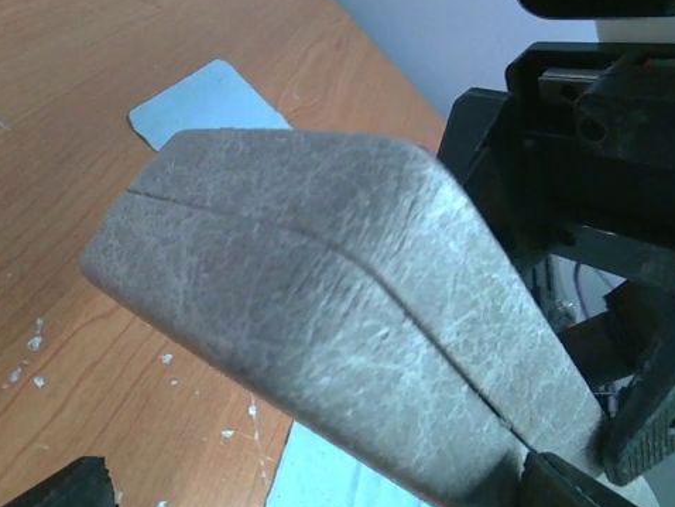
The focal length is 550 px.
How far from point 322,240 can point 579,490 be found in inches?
1.97

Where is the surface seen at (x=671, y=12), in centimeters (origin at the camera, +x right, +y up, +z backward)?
(7.3, 5.3, -12.8)

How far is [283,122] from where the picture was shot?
444mm

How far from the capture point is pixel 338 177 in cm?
7.0

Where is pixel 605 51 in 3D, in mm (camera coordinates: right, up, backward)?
(77, 58, -166)

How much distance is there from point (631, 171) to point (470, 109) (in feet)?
0.165

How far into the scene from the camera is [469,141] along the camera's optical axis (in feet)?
0.554

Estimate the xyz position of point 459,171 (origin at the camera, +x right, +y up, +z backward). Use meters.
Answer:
(0.036, 0.024, -0.166)

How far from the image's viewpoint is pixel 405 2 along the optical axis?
69.2cm

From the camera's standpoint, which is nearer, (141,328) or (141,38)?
(141,328)

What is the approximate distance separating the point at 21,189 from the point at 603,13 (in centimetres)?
23.9

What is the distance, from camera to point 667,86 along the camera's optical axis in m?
0.141

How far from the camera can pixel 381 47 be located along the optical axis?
72.5cm

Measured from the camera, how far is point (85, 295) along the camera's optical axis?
24.4cm

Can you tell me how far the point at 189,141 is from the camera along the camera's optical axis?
0.095 m

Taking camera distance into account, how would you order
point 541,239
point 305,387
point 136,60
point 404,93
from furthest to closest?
point 404,93 > point 136,60 > point 541,239 > point 305,387

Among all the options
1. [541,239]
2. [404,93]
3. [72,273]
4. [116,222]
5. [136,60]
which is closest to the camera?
[116,222]

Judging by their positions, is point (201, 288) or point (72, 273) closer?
point (201, 288)

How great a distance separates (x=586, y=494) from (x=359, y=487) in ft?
0.801

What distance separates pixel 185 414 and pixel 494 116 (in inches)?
7.16

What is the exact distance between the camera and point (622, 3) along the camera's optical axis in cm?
13.2

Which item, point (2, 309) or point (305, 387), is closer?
point (305, 387)

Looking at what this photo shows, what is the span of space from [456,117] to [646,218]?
6.5 cm
